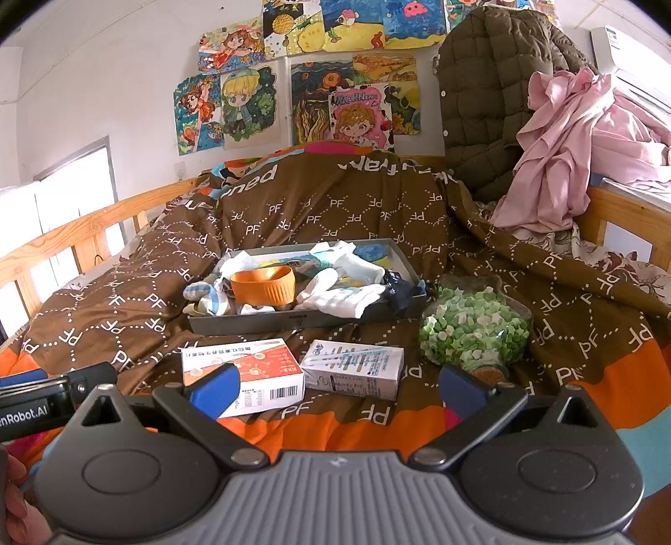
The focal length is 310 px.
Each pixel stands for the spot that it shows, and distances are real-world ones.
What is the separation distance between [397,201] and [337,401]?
22.02 inches

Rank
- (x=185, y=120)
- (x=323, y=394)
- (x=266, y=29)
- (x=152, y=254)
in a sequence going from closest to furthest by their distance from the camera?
(x=323, y=394), (x=152, y=254), (x=266, y=29), (x=185, y=120)

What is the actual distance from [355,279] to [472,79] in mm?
770

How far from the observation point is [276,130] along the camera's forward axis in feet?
3.865

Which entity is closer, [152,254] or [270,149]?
[152,254]

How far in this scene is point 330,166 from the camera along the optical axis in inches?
32.36

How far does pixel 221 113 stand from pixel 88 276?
3.288ft

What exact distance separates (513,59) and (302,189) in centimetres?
69.6

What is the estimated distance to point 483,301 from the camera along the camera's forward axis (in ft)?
1.181

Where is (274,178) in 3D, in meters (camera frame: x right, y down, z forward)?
(-0.184, -0.316, 0.822)

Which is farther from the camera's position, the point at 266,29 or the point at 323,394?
the point at 266,29

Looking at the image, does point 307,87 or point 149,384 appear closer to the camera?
point 149,384

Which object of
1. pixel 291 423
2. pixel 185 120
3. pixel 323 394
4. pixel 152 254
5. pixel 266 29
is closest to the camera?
pixel 291 423

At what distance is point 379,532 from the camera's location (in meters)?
0.037

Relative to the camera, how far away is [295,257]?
654 millimetres

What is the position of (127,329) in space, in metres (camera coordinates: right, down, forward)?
(-0.318, 0.057, 0.386)

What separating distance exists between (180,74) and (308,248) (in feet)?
4.016

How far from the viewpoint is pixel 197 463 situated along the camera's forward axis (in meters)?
0.050

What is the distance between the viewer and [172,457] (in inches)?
1.97

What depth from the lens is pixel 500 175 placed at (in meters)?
0.728

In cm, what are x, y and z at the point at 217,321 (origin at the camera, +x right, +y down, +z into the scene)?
(-17.7, 4.4, 42.4)

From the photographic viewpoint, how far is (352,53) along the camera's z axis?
39.67 inches

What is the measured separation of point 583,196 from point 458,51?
641 mm
